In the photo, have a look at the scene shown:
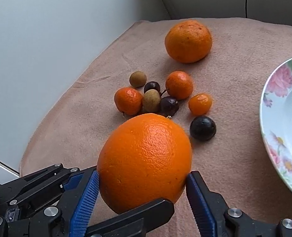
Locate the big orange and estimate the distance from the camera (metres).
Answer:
[143, 161], 0.105 metres

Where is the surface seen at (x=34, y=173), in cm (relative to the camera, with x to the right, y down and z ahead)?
(-10.2, 5.0, 15.2)

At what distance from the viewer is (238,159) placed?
165mm

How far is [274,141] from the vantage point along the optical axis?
135 millimetres

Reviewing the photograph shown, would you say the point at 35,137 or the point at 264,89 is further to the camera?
the point at 35,137

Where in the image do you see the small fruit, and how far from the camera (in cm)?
[156,98], 24.6 cm

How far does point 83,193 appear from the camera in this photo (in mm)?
88

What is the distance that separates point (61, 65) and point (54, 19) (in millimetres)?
101

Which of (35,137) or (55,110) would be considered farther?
(55,110)

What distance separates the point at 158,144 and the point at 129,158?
1.8cm

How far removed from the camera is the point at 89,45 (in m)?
0.41

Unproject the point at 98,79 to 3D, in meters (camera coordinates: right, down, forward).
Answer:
(-0.096, -0.080, 0.380)

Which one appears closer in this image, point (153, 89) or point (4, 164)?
point (153, 89)

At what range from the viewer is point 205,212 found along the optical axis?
0.08 meters

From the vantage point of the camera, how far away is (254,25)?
0.27m

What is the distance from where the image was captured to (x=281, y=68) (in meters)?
0.17

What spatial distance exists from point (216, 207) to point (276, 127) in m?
0.11

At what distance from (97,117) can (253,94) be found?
22.6 cm

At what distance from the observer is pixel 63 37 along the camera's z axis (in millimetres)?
355
